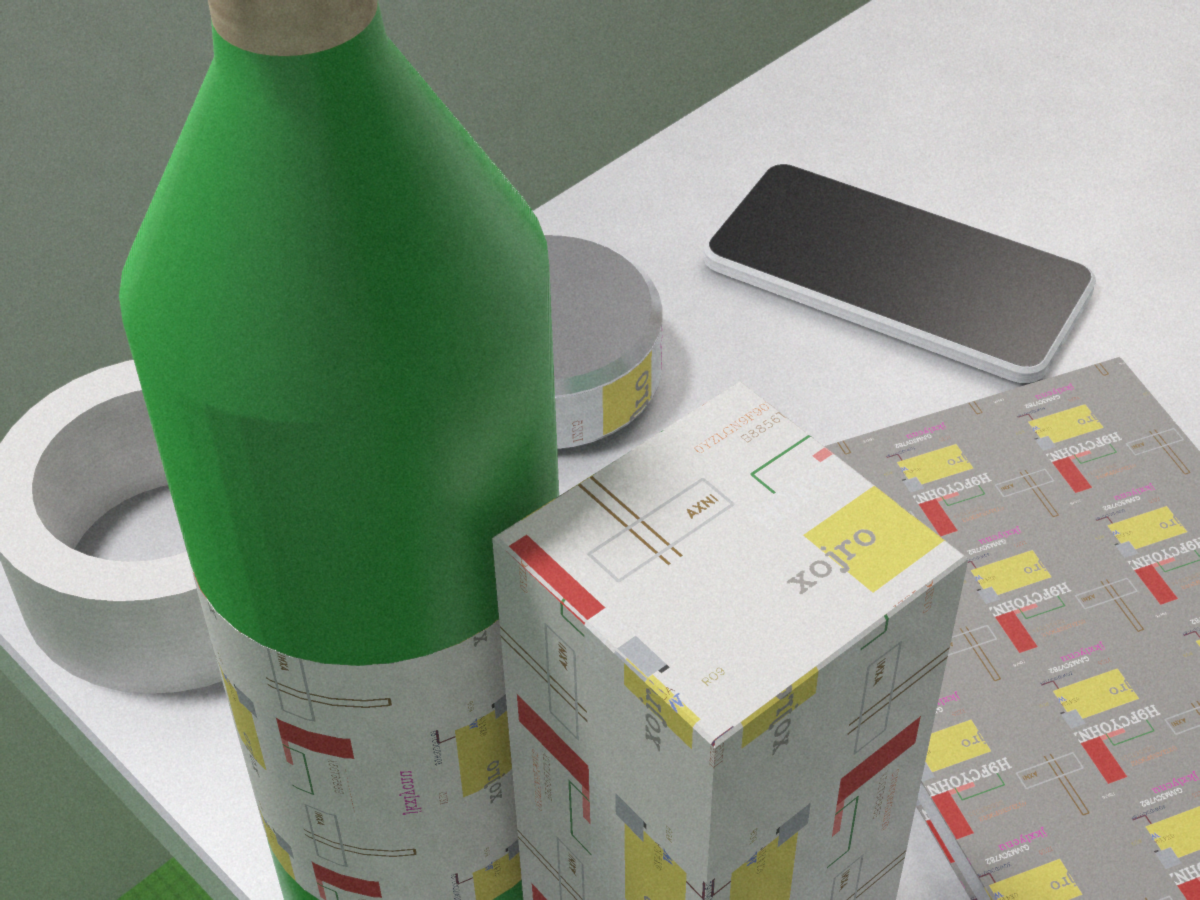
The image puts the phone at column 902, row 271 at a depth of 70.9 cm.
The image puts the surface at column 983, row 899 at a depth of 52.8 cm.
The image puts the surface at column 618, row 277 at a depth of 66.8 cm.
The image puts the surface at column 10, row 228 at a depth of 99.1 cm.
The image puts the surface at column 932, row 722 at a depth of 41.8 cm.
